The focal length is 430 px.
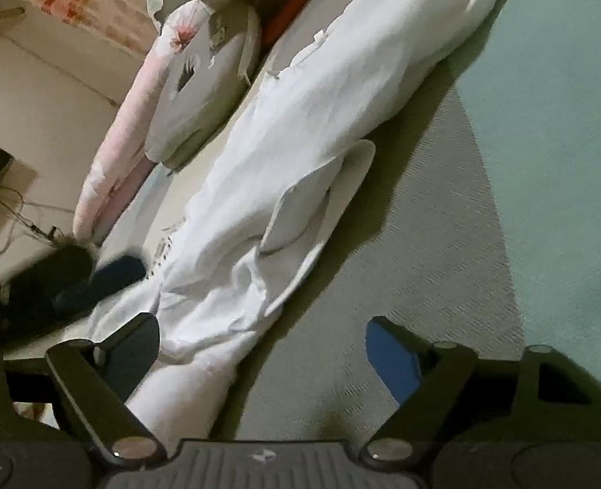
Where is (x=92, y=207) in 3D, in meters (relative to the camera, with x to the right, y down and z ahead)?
(-0.722, -0.123, 1.381)

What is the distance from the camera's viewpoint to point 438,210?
172mm

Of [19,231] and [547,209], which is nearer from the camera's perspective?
[547,209]

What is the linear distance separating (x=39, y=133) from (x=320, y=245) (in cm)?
256.7

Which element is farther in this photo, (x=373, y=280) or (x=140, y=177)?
(x=140, y=177)

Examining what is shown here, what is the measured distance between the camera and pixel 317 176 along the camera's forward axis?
0.638ft

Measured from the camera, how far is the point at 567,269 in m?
0.110

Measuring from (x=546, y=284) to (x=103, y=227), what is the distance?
5.140 ft

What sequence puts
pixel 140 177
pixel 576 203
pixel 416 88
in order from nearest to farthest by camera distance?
pixel 576 203 < pixel 416 88 < pixel 140 177

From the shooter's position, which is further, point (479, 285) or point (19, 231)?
point (19, 231)

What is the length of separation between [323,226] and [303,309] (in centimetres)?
4.3

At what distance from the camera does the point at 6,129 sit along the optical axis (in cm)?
201.5

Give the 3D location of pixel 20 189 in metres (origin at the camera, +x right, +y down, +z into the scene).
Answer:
(-1.486, -0.282, 1.951)

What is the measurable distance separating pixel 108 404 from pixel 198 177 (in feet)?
1.905

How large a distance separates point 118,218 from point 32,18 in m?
2.241

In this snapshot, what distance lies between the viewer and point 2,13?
2.225m

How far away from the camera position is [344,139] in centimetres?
19.6

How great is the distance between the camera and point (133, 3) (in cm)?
231.5

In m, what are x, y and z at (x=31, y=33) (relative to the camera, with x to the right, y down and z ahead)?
(-1.884, -1.486, 2.363)

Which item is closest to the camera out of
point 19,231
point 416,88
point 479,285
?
point 479,285

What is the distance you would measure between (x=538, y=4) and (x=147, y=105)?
1002mm

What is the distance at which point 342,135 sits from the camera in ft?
0.640

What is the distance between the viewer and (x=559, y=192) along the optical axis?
0.402 ft
